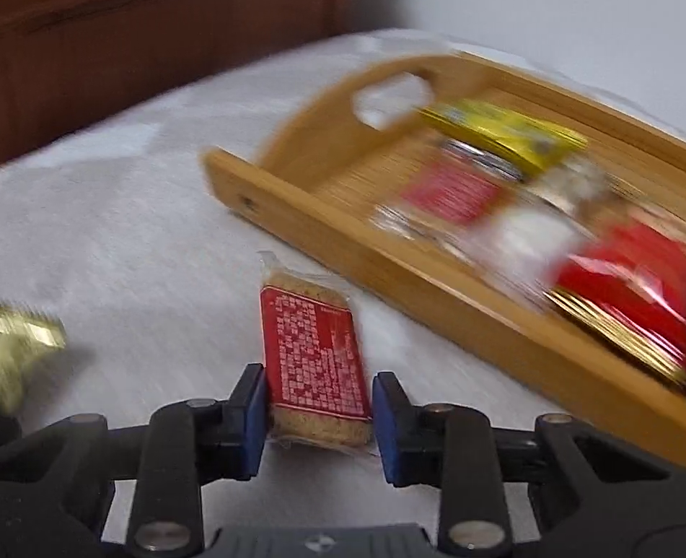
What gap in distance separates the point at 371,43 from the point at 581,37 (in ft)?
0.789

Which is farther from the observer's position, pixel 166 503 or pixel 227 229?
pixel 227 229

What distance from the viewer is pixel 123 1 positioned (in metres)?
0.362

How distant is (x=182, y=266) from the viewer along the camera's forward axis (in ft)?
0.756

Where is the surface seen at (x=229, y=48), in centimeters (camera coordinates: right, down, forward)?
(-10.9, -22.2, 47.9)

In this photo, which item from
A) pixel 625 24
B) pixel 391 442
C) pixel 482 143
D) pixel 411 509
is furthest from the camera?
pixel 625 24

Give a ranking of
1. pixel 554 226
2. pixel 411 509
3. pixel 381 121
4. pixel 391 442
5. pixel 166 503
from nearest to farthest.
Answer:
1. pixel 166 503
2. pixel 391 442
3. pixel 411 509
4. pixel 554 226
5. pixel 381 121

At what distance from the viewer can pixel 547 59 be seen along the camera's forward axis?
1.837 ft

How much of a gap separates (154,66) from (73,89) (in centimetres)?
8.0

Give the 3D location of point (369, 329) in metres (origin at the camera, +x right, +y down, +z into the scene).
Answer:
(0.010, 0.019, 0.205)

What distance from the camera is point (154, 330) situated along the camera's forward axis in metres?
0.201

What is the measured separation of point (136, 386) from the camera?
0.597 feet

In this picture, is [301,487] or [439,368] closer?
[301,487]

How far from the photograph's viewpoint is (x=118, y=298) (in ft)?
0.703

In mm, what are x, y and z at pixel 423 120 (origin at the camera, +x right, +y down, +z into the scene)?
(49, -96, 316)

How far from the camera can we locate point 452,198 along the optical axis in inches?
9.69

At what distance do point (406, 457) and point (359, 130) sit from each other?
0.215 metres

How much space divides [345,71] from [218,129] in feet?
0.482

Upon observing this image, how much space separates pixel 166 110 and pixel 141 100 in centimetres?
8.0

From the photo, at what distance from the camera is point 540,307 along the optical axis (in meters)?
0.193

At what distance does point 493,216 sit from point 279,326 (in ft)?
0.428

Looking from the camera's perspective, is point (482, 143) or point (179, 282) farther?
point (482, 143)

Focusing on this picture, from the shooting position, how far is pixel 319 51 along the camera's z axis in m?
0.493
